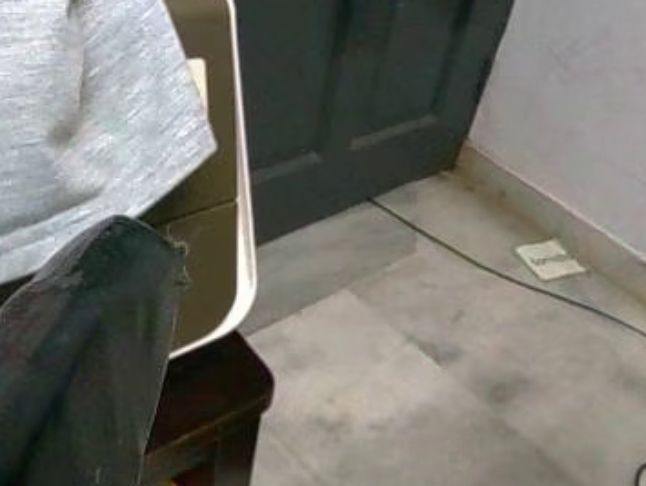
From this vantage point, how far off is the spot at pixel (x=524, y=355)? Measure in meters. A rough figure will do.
It's 1.19 meters away.
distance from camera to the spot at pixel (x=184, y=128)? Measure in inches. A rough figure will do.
The camera is 13 inches from the spot at pixel (x=184, y=128).
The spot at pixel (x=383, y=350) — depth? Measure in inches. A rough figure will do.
Close to 45 inches.
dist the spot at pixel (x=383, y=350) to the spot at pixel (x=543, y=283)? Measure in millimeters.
I'd say 373 millimeters.
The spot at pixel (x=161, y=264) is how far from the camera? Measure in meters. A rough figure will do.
I'd estimate 0.09 meters.
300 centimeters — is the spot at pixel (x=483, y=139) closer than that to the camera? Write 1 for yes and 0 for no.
1
